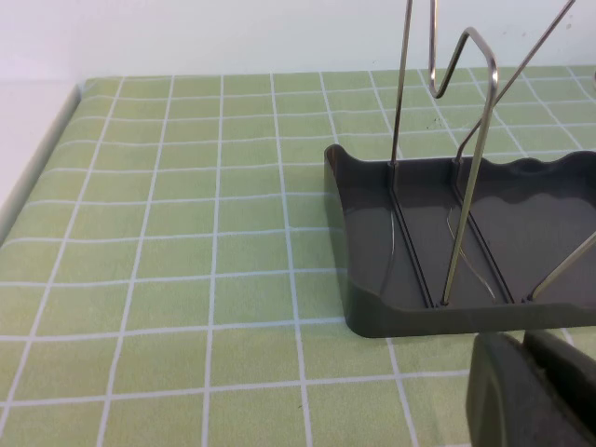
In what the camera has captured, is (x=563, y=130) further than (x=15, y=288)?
Yes

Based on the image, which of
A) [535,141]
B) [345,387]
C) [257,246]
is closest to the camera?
[345,387]

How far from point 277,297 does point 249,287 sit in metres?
0.020

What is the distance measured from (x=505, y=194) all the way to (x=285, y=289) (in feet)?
0.649

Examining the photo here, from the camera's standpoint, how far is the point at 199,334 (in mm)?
323

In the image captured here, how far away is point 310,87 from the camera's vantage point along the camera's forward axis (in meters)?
0.575

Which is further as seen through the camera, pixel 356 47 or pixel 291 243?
pixel 356 47

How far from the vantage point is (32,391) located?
0.964 feet

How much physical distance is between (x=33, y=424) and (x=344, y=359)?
0.527 feet

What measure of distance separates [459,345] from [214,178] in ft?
0.749

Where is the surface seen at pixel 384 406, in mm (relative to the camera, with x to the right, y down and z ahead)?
(45, 89, 287)

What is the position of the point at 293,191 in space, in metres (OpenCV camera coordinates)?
(-0.001, -0.031, 0.433)

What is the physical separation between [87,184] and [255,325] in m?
0.199

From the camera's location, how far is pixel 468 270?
369 millimetres

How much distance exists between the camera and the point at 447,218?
41.1 centimetres

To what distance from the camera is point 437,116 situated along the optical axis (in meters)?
0.528

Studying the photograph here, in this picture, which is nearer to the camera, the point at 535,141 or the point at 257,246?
the point at 257,246

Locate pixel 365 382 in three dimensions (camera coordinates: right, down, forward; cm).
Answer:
(3.7, 8.0, 29.8)

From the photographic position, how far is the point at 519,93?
0.569 m

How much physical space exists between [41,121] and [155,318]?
27.7 centimetres

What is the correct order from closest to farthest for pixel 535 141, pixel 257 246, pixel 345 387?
pixel 345 387 < pixel 257 246 < pixel 535 141

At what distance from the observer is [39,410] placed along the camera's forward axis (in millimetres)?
286

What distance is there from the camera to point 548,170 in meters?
0.445
